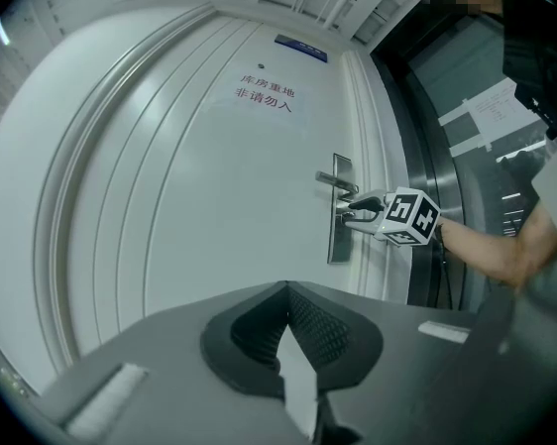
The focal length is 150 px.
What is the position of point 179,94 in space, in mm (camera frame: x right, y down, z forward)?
(-307, -374, 312)

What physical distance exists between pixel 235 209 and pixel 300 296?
0.941 feet

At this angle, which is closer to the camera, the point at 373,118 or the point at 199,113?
the point at 199,113

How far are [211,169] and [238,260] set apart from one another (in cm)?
22.2

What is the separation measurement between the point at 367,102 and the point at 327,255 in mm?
655

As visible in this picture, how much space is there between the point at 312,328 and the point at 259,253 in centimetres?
27.8

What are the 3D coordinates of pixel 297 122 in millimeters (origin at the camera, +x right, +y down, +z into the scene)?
(57, -312, 402)

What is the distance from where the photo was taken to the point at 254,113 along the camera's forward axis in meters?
0.368

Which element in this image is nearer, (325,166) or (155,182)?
(155,182)

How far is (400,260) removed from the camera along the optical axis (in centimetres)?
42.3

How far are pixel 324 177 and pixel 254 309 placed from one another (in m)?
0.325

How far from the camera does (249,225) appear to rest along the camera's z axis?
0.347 metres

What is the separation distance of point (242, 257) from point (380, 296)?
0.408 m

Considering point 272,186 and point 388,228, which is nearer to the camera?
point 388,228

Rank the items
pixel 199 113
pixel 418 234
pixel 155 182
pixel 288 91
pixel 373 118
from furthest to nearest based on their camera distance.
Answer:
pixel 373 118, pixel 288 91, pixel 199 113, pixel 155 182, pixel 418 234

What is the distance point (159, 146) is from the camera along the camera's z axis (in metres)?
0.297

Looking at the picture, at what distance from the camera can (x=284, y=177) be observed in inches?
14.85

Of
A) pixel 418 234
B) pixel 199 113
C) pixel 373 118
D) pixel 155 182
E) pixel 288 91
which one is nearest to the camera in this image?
pixel 418 234

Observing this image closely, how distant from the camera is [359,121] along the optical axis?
1.460 feet

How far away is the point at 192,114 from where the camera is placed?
32.3cm

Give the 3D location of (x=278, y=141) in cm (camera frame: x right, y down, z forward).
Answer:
(-0.1, -22.7, 38.1)

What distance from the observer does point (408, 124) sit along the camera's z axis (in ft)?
1.545

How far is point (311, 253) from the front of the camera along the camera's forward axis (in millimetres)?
380
